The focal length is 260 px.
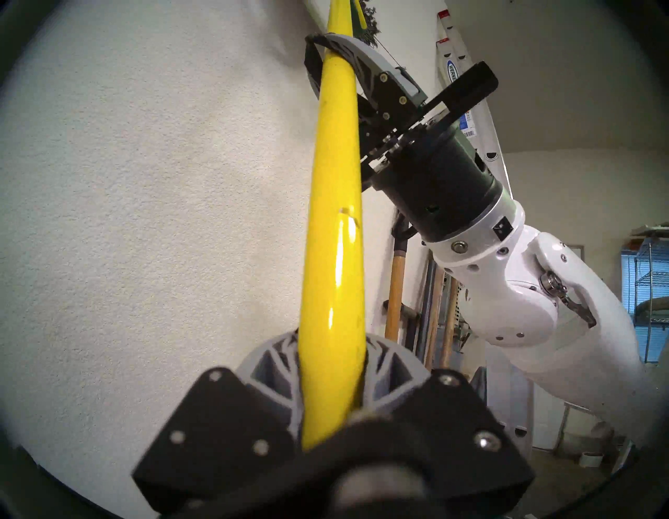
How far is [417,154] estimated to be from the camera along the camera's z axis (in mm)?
161

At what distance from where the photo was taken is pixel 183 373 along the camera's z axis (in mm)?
305

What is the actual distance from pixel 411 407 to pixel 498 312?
161 mm

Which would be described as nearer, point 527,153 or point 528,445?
point 528,445

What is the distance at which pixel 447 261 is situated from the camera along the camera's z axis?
0.196 metres

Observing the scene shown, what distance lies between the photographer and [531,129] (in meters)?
2.334

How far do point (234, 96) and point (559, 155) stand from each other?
3553mm

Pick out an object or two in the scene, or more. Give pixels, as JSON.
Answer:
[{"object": "pole", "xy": [337, 253]}]

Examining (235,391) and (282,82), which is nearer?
(235,391)

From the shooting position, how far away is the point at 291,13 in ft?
1.332

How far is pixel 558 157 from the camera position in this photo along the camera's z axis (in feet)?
7.983

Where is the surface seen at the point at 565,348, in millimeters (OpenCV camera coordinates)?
(179, 70, 164)

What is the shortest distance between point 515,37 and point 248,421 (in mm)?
2694

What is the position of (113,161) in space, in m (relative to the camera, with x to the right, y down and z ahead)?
(-0.235, -0.103, 0.233)

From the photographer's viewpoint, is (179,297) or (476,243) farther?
(179,297)

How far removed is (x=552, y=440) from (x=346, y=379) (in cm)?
331.5

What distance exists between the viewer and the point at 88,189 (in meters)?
0.216

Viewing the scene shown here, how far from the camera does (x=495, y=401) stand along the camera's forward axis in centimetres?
66.0
